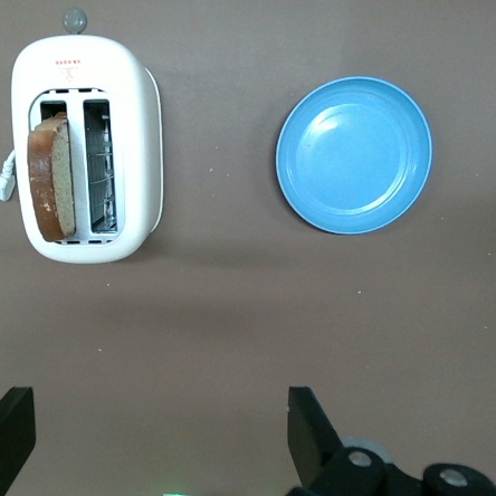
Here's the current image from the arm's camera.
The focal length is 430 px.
Which way should you move, and how far in each direction, so you point directly at the bread slice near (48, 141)?
1. 10.6 cm to the right, then 12.0 cm up
2. 10.6 cm to the left, then 12.0 cm up
3. 10.6 cm to the right, then 12.0 cm down
4. 10.6 cm to the left, then 12.0 cm down
2
Quick one: fingertip distance to the toaster?
1. 47.5 cm
2. 69.3 cm
3. 32.5 cm
3
How far does the hand need to go straight ahead to be even with the bread slice?
1. 20.1 cm
2. 13.8 cm
1
